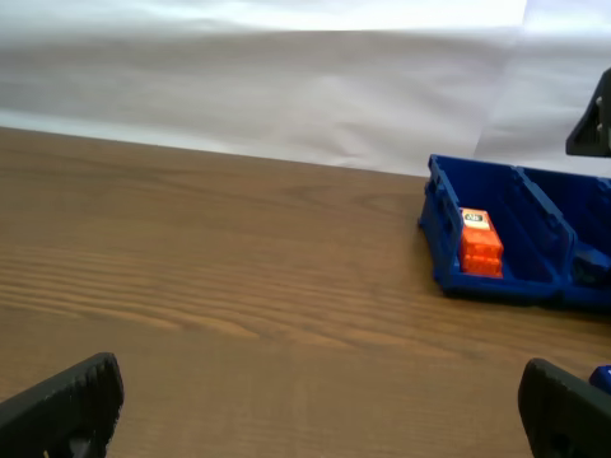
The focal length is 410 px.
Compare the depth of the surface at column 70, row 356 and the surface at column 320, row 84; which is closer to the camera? The surface at column 70, row 356, I think.
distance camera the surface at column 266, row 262 Depth: 40.6 centimetres.
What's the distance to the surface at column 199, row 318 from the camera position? The surface at column 199, row 318 sits about 33.4 centimetres away.
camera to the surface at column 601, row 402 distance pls Roughly 7.0 centimetres.
